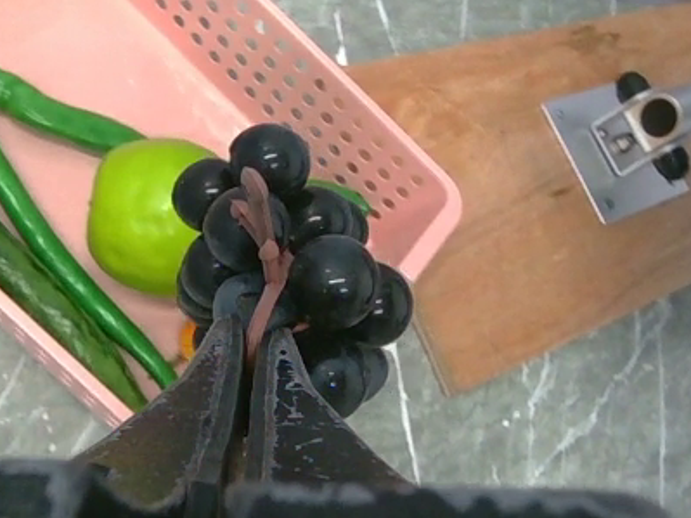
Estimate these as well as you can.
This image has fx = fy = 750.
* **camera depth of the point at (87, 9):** 434 millimetres
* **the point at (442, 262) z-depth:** 475 millimetres
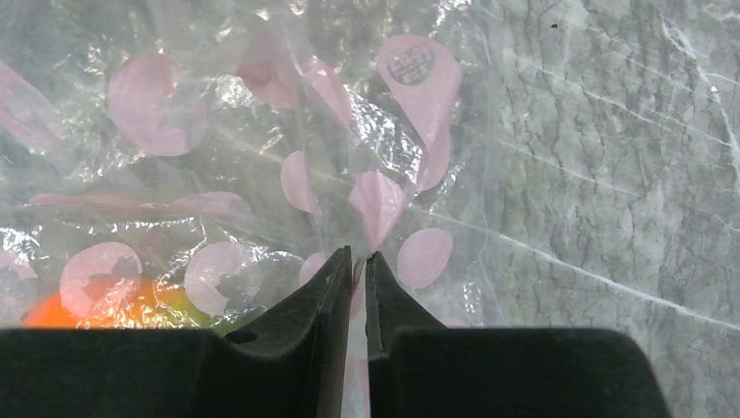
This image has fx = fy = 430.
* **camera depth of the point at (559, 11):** 176 millimetres
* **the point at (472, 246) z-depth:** 196 millimetres
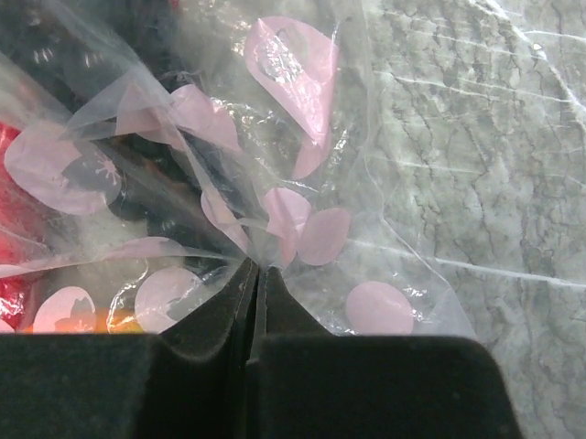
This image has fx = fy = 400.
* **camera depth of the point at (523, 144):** 179 millimetres
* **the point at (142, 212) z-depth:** 170 millimetres
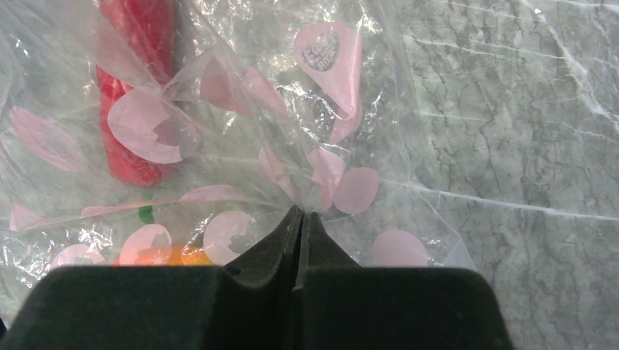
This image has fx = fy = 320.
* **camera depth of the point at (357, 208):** 173 millimetres
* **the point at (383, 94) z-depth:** 162 millimetres
